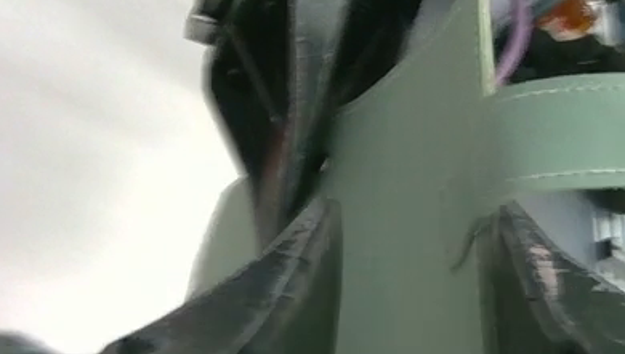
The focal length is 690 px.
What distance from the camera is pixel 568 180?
0.411 ft

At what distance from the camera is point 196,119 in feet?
2.147

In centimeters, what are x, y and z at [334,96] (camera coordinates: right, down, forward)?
(0.7, -2.5, 21.1)

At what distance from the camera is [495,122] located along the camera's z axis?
5.31 inches

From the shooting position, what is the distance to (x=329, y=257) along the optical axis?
0.124m

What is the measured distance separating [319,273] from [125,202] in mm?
495

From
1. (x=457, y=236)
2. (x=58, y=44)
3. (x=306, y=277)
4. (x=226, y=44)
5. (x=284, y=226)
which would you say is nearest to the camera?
(x=306, y=277)

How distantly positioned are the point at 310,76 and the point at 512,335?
116 mm

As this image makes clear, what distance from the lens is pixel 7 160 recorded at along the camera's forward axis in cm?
54.9

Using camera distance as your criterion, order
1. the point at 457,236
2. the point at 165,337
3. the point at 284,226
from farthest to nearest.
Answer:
the point at 284,226, the point at 457,236, the point at 165,337

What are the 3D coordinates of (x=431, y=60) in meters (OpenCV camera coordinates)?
(0.029, -0.028, 0.165)

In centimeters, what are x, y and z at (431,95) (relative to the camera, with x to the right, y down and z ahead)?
(2.8, -1.9, 16.1)

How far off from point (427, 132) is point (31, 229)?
44.2 cm

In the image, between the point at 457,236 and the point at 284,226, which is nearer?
the point at 457,236

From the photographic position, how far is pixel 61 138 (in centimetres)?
57.7

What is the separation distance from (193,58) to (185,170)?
0.393 ft

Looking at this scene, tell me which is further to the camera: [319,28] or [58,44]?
[58,44]

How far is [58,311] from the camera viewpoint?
20.70 inches

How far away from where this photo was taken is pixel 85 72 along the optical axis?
0.612 metres

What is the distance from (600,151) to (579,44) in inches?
36.48

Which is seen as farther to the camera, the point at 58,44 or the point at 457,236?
the point at 58,44

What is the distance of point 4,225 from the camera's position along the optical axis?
52.9cm

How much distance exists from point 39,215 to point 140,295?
0.308ft
